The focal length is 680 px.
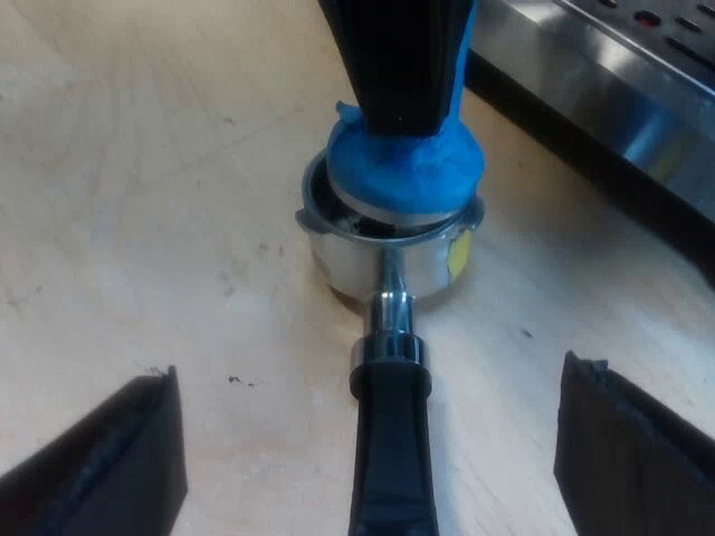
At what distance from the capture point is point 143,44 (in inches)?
13.19

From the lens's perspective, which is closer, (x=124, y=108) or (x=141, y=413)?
(x=141, y=413)

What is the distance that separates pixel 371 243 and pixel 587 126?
11.9 cm

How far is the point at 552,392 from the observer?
237mm

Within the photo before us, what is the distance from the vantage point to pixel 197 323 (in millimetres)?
243

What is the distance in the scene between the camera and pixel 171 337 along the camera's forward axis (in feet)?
0.785

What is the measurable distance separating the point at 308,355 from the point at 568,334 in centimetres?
9.5

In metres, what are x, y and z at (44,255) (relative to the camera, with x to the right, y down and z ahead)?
(-0.120, -0.009, 0.256)

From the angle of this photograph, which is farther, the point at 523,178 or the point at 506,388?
the point at 523,178

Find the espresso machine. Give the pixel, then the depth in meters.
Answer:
[626,78], 0.261 meters

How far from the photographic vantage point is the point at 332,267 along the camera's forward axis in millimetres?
235

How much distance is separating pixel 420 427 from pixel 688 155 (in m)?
0.146

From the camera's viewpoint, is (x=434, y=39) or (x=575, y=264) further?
(x=575, y=264)

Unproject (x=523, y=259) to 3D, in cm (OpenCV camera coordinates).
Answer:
(6.2, -0.8, 27.1)

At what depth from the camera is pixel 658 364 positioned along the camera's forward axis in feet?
0.810

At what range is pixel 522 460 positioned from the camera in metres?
0.222

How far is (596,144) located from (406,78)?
0.435 feet

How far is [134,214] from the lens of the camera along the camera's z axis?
0.271 metres
